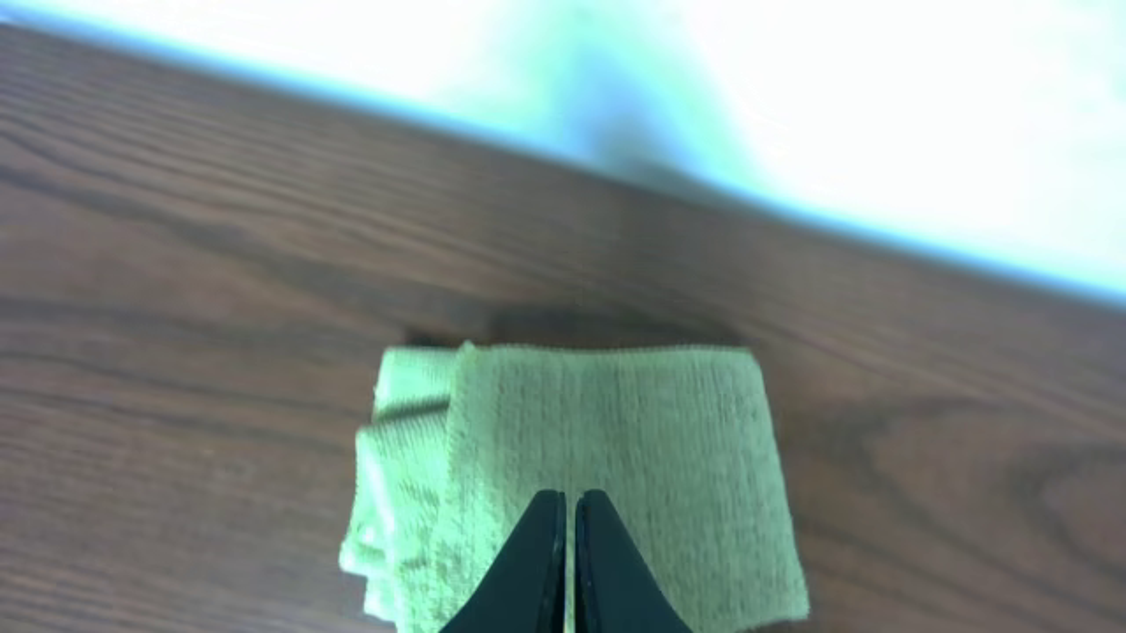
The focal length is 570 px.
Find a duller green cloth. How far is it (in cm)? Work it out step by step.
Pixel: (505, 421)
Endpoints: (358, 488), (783, 488)
Span in the image = 783 - 358 = 425 px
Actual span ≈ 15.4 cm
Distance from the camera = focal length · actual span / span in the image = 570 · 15.4 / 425 = 20.7 cm
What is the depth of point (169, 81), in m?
0.28
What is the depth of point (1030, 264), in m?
0.30
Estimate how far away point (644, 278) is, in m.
0.27
